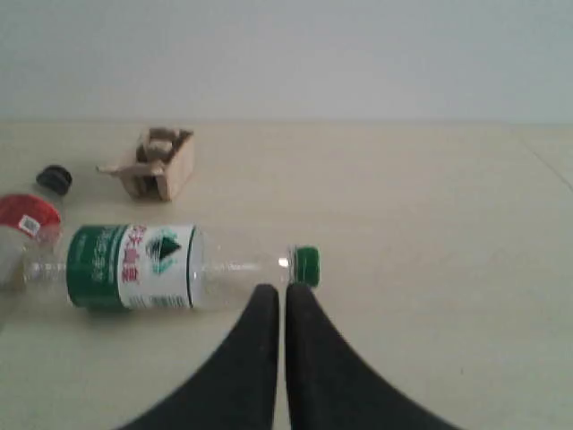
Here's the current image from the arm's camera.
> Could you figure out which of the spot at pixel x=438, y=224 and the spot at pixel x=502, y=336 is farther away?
The spot at pixel x=438, y=224.
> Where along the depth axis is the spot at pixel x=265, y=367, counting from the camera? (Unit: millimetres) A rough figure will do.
Approx. 78 mm.
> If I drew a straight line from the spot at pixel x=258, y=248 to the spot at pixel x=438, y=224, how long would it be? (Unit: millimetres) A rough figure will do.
Approx. 189 mm.
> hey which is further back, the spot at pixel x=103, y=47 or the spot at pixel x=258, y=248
The spot at pixel x=103, y=47.
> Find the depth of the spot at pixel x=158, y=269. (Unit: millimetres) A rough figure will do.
Approx. 332 mm.
